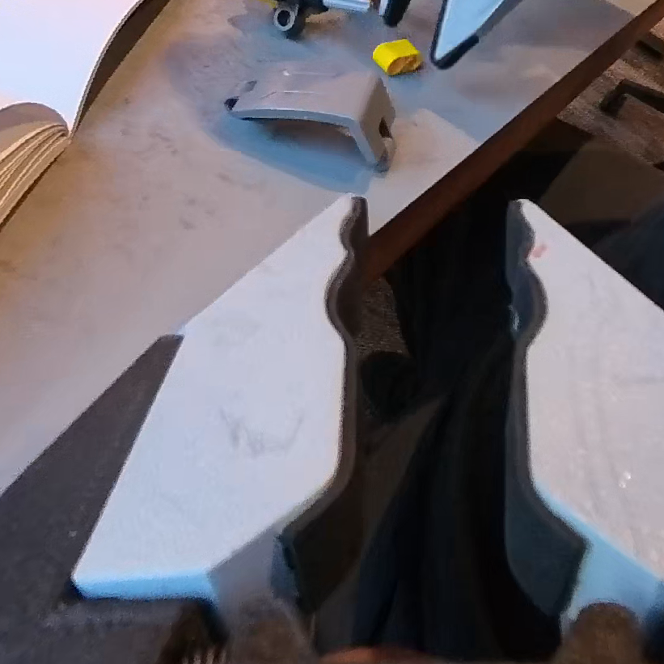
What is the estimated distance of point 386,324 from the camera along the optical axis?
66.9 cm

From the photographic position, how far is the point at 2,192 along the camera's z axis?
14.1cm

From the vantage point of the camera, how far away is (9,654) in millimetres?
66

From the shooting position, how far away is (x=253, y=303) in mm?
103

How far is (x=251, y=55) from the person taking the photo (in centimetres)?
19.5

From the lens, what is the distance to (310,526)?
0.238 feet

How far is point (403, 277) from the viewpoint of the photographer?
1.154 ft

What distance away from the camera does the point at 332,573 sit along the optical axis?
0.079 metres

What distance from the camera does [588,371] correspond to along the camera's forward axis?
83 millimetres
